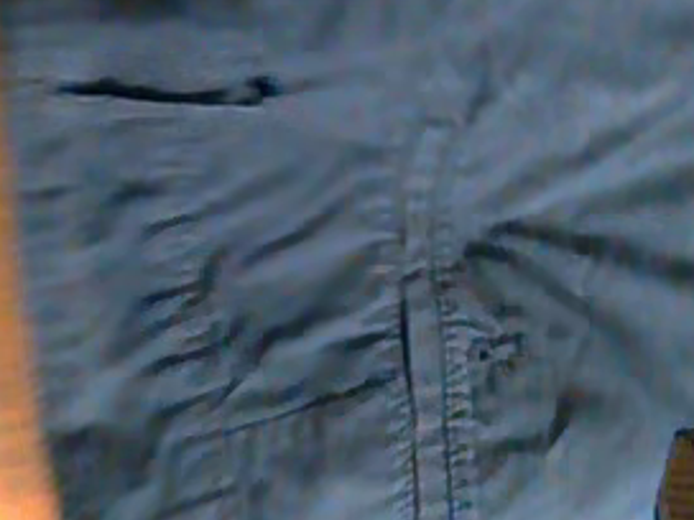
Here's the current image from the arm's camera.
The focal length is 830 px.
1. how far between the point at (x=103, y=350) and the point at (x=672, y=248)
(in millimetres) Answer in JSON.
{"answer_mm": 172}
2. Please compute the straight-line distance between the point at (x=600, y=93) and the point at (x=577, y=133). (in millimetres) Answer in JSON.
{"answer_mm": 13}
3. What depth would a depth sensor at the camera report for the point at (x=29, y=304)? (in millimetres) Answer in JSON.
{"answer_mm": 208}
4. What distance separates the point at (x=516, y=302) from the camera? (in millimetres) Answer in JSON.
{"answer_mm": 247}
